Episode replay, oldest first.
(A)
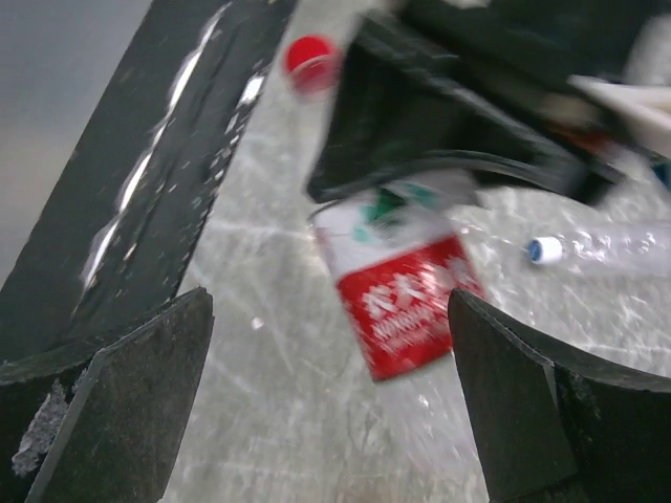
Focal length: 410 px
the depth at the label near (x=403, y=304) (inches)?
Approx. 6.6 in
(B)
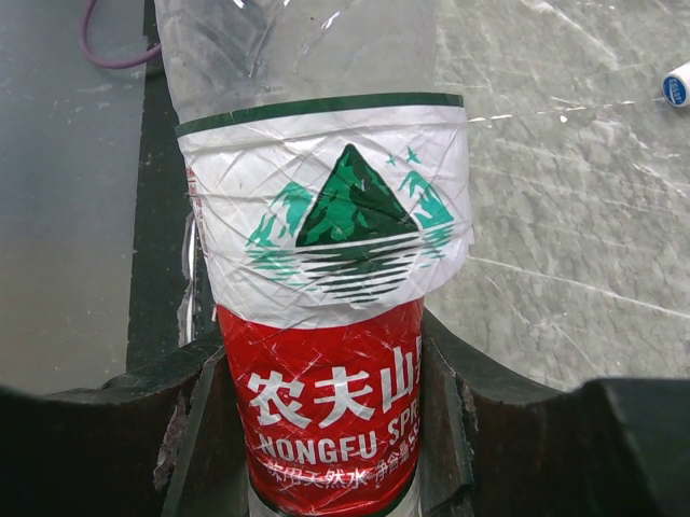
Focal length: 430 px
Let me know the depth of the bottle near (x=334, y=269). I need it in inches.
Approx. 2.9 in
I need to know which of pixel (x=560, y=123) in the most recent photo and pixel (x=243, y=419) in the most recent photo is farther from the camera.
Pixel (x=560, y=123) in the most recent photo
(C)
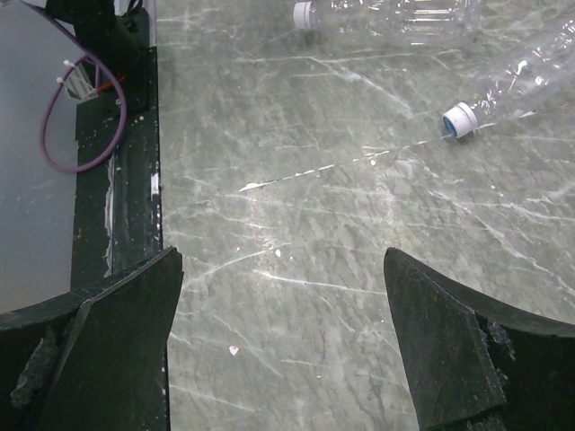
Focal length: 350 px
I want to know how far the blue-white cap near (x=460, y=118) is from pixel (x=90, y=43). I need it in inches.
Approx. 17.8 in
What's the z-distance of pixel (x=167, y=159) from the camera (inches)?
Approx. 17.7 in
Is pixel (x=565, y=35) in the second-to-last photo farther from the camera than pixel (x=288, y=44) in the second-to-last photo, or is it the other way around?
Pixel (x=565, y=35) in the second-to-last photo
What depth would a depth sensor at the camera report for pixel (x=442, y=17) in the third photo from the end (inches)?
Approx. 5.6 in
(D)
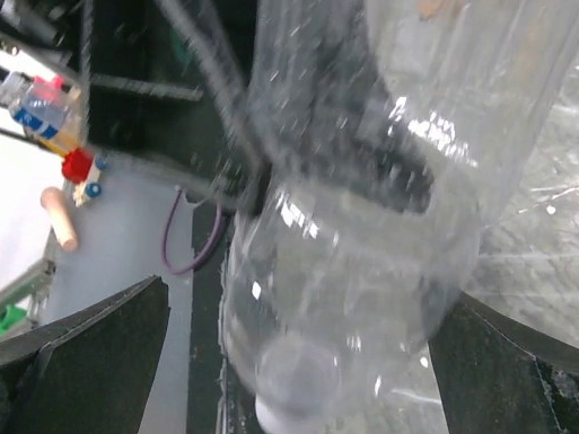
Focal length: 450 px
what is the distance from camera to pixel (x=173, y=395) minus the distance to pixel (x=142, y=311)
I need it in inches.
Approx. 13.3 in
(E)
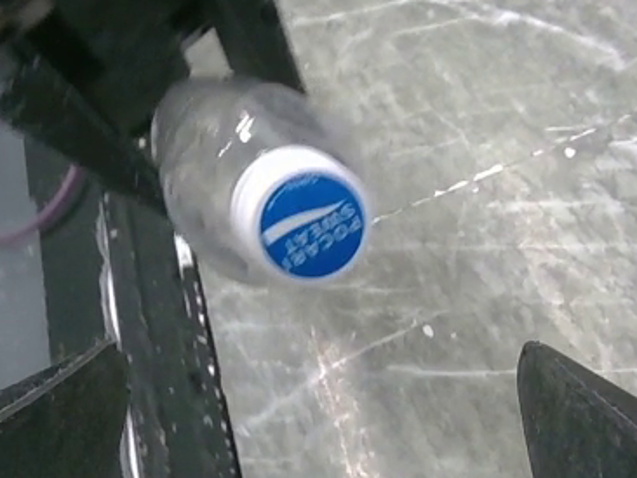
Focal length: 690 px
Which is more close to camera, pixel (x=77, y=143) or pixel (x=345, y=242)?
Pixel (x=345, y=242)
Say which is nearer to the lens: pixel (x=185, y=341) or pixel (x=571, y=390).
Pixel (x=571, y=390)
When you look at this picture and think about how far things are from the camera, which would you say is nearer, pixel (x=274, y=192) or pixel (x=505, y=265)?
Pixel (x=274, y=192)
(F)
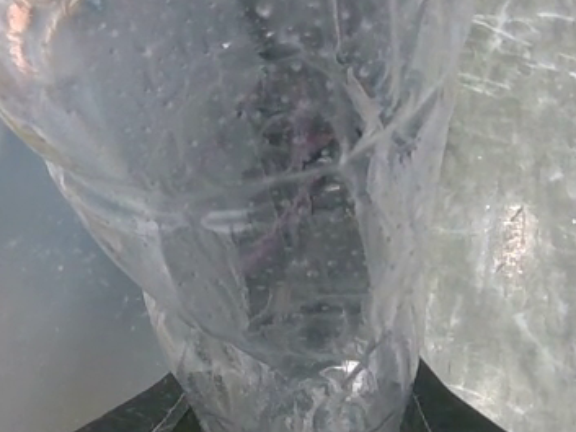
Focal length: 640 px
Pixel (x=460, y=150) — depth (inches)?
Approx. 17.2 in
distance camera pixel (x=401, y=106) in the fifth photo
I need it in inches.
Approx. 18.8 in
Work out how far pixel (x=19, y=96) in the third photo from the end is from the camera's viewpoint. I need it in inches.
Approx. 31.7 in
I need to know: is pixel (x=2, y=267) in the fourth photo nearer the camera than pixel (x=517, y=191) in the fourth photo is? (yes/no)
No
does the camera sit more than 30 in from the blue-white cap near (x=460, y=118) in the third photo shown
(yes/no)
No
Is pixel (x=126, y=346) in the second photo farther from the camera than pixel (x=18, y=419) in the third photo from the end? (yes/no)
Yes
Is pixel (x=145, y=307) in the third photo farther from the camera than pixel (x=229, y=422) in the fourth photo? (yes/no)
No
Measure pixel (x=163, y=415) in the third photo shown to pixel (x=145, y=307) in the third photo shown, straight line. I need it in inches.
Approx. 11.5 in
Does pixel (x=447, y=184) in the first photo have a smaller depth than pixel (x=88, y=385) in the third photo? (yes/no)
No
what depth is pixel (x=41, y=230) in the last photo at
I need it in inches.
Approx. 24.0 in
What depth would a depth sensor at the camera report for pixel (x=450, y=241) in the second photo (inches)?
Approx. 3.1 in
